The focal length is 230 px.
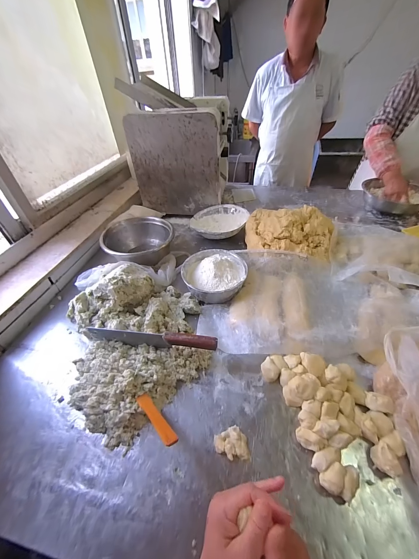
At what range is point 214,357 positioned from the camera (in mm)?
568

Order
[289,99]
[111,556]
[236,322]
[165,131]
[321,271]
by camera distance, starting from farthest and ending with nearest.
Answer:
[289,99], [165,131], [321,271], [236,322], [111,556]

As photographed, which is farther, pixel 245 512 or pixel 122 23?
pixel 122 23

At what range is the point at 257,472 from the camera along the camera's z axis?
406 millimetres

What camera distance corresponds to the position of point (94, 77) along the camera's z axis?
940mm

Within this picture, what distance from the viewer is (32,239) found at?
768 mm

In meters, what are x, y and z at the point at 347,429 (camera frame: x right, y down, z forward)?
(0.256, 0.278, 0.427)

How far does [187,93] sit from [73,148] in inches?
47.50

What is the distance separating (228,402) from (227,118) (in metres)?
1.16

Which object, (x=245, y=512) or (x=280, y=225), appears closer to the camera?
(x=245, y=512)

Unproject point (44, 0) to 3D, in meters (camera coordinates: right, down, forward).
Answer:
(-0.532, -0.901, 0.742)

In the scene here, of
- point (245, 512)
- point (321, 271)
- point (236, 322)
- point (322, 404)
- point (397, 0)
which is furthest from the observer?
point (397, 0)

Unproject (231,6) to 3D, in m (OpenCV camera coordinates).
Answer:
(0.172, -2.186, 1.840)

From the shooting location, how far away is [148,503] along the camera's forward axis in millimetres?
386

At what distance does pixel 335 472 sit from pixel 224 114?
4.129 feet

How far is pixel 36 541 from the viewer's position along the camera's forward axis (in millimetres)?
358

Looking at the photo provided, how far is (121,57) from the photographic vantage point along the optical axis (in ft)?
3.57

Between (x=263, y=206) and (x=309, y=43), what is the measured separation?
2.618 feet

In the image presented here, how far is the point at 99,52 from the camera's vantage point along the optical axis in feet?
3.10

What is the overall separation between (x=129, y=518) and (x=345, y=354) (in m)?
0.52

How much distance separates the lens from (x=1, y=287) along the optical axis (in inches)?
26.13

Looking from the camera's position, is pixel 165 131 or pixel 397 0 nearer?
pixel 165 131

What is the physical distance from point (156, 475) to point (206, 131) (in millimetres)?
957
